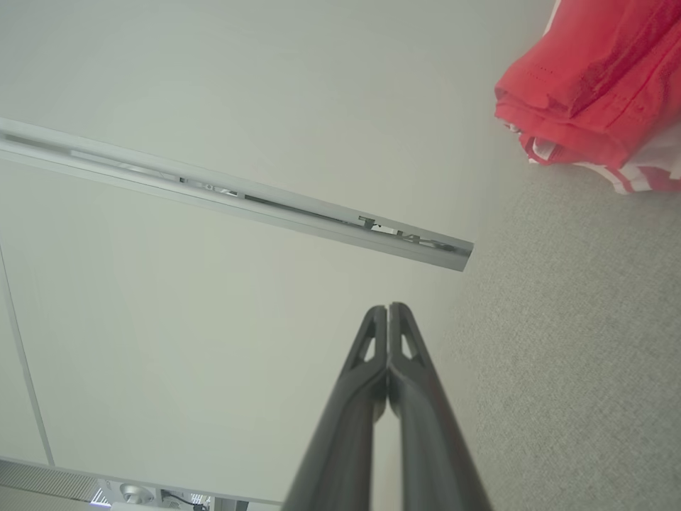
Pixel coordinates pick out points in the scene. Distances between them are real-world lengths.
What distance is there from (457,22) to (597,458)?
0.672 meters

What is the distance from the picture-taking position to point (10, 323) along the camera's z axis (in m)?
0.885

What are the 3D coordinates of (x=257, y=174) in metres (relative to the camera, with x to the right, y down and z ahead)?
(-0.159, -0.156, 0.721)

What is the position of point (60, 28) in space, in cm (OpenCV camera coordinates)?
(-46.8, -38.2, 65.5)

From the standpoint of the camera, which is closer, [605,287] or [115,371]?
[605,287]

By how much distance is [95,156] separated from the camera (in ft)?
2.404

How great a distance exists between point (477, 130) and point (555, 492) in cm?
62.5

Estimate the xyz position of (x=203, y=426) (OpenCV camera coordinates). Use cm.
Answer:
(-36.3, 45.8, 94.7)

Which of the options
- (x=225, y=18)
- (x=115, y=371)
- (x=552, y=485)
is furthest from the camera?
(x=115, y=371)

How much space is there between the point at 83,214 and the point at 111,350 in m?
0.329

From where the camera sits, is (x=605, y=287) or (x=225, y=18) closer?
(x=605, y=287)

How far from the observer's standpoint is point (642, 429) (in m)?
0.135

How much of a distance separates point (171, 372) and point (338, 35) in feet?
2.712

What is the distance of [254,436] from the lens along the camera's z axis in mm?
949

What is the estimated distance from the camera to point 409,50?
620 mm

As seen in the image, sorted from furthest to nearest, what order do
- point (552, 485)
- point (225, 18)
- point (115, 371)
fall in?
point (115, 371) > point (225, 18) > point (552, 485)

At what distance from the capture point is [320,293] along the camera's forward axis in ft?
2.607

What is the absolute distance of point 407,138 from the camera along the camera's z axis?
671 mm

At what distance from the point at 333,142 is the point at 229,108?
19.2 cm

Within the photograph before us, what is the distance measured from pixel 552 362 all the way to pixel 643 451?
7.5cm

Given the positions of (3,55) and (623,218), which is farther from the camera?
(3,55)

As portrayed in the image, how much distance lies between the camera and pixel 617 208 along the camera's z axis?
0.187 m

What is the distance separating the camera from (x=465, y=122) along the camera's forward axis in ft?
2.138
